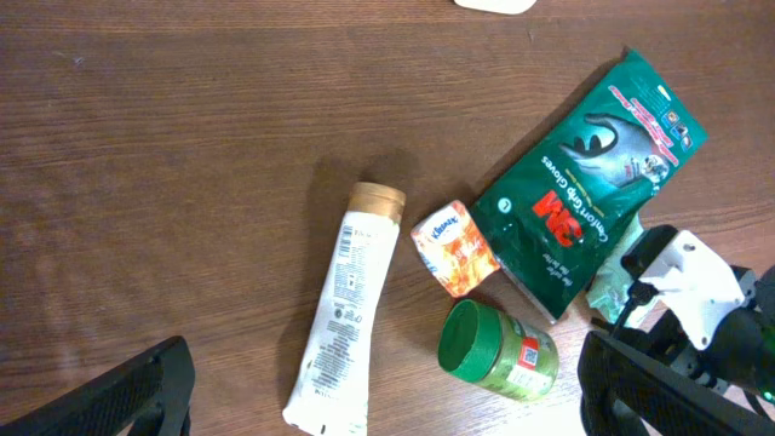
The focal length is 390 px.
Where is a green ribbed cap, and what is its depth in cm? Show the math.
Position in the image: (469, 344)
Edge pixels: (458, 377), (482, 306)
Size in pixels = √((482 − 458)² + (377 − 306)²) = 75 px
Physical size ≈ 6.1 cm
Depth = focal length × physical size ÷ size in pixels = 390 × 6.1 ÷ 75 = 31.7 cm
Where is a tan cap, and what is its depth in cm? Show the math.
Position in the image: (375, 199)
Edge pixels: (350, 193), (402, 207)
Size in pixels = √((402 − 350)² + (207 − 193)²) = 54 px
Physical size ≈ 4.5 cm
Depth = focal length × physical size ÷ size in pixels = 390 × 4.5 ÷ 54 = 32.5 cm
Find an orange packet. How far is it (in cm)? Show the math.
Position in the image: (455, 253)
Edge pixels: (432, 214), (475, 285)
Size in pixels = √((475 − 432)² + (285 − 214)²) = 83 px
Physical size ≈ 7.5 cm
Depth = focal length × physical size ÷ size in pixels = 390 × 7.5 ÷ 83 = 35.2 cm
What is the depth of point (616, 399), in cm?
8.1
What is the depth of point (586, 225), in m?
0.402
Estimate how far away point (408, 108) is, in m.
0.385
